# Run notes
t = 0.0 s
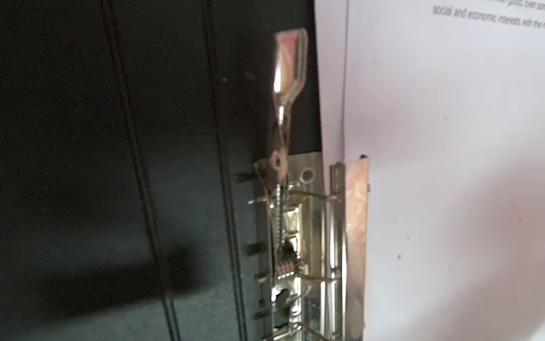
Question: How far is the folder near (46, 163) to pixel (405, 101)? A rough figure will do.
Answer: 100 millimetres

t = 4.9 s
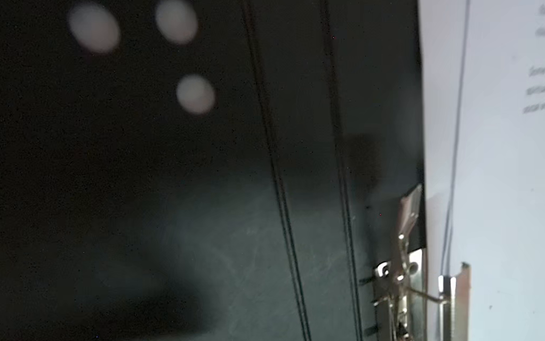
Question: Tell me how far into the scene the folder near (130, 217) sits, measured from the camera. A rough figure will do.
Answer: 97 millimetres

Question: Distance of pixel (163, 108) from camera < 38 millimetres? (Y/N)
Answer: N

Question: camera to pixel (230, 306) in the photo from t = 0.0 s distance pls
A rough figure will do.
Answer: 121 millimetres

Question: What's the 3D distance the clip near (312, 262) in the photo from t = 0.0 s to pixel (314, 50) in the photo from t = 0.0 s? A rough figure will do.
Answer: 64 millimetres

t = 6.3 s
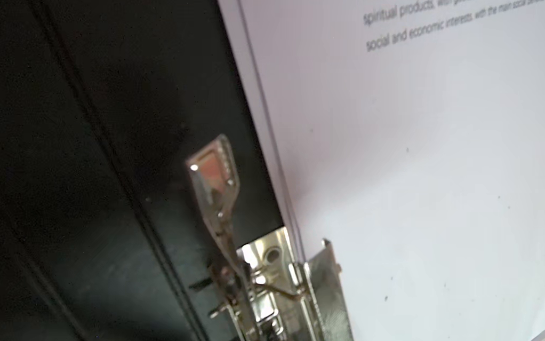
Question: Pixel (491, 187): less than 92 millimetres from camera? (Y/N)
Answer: N

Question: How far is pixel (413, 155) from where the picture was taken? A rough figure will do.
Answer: 120 millimetres

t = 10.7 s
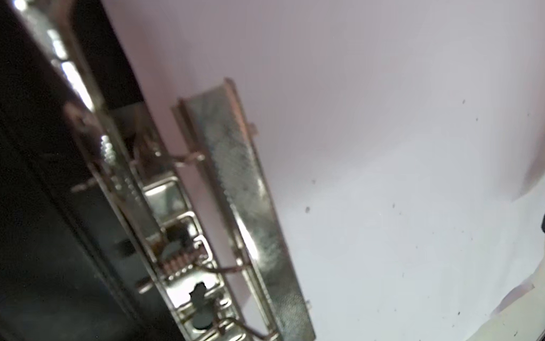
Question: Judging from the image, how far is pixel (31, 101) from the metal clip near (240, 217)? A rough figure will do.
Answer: 40 millimetres

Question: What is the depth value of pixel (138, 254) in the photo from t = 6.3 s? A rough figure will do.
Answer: 91 millimetres

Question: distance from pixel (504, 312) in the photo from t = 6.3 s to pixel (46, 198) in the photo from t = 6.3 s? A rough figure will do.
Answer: 237 millimetres

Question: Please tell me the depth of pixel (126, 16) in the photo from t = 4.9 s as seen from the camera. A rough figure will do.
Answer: 86 millimetres

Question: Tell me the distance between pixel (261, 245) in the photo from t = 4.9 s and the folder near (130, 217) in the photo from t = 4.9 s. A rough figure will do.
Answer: 34 millimetres

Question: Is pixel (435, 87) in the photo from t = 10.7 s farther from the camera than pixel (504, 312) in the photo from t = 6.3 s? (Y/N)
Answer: N

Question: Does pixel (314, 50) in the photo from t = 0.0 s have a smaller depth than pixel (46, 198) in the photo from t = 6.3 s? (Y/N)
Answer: N

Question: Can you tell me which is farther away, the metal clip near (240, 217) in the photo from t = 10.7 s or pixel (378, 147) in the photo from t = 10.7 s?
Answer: Pixel (378, 147) in the photo from t = 10.7 s

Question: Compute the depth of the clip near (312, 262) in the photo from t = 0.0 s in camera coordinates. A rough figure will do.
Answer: 123 millimetres

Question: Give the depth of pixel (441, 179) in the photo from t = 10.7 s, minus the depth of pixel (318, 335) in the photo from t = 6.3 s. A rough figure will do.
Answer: 41 millimetres

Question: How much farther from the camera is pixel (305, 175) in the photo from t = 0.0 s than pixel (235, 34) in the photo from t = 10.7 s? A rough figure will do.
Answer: 29 millimetres

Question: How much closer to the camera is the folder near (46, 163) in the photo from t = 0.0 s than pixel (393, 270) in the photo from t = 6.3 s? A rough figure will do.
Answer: 38 millimetres

